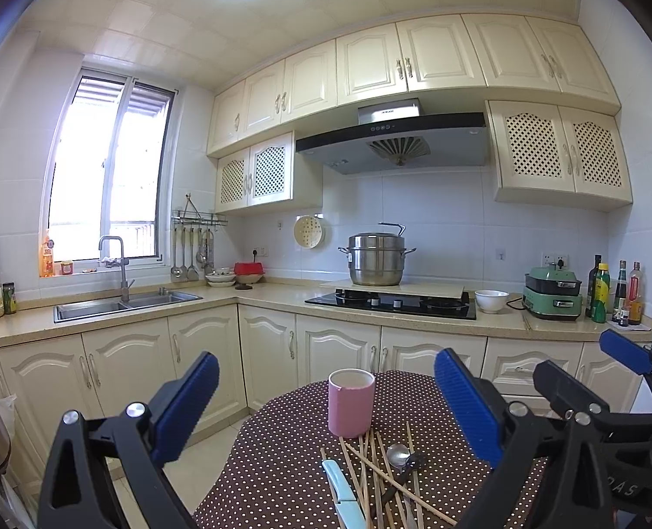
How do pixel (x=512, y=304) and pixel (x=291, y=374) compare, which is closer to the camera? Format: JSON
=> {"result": "pixel (x=512, y=304)"}
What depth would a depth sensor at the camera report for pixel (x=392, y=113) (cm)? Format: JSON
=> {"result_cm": 99.3}
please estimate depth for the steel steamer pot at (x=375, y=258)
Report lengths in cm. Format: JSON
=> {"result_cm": 106.5}
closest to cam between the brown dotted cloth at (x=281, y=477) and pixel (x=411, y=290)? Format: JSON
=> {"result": "brown dotted cloth at (x=281, y=477)"}
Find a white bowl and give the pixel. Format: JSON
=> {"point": [491, 299]}
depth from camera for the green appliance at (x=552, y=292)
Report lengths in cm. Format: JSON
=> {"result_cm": 67.3}
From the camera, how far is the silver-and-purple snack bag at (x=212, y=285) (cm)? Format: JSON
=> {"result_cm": null}
